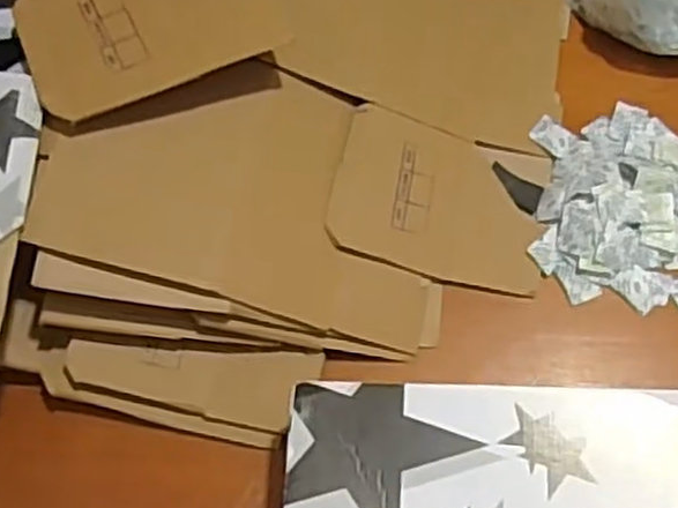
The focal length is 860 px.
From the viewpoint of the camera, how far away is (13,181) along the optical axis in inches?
25.44

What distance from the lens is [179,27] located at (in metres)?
0.699

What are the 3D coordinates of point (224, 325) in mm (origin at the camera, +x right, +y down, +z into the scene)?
(-85, 54, 674)

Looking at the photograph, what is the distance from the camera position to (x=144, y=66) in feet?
2.245

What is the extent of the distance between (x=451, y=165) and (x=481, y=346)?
16.2 centimetres

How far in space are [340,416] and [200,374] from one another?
15.6cm

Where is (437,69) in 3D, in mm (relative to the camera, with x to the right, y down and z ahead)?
(92, -170, 790)

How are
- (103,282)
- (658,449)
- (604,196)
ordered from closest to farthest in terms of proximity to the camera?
(658,449) → (103,282) → (604,196)

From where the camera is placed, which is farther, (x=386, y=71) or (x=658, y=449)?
(x=386, y=71)

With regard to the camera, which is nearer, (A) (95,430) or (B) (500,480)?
(B) (500,480)

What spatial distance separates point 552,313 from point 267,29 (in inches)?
13.12

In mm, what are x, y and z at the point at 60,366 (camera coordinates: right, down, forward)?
(-212, 87, 700)

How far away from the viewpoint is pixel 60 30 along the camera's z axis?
2.271ft

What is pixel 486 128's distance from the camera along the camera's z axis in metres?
0.773

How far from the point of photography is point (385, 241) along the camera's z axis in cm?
72.1

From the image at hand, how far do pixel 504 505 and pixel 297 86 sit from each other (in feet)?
1.250

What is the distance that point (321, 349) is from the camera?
69.7cm

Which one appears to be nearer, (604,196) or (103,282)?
(103,282)

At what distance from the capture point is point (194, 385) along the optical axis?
69.8 centimetres

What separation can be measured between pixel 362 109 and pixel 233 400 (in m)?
0.267

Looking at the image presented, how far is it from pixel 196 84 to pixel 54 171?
12.6 centimetres

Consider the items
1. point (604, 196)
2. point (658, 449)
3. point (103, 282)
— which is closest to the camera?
point (658, 449)

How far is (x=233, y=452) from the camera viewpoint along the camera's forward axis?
69.7 cm
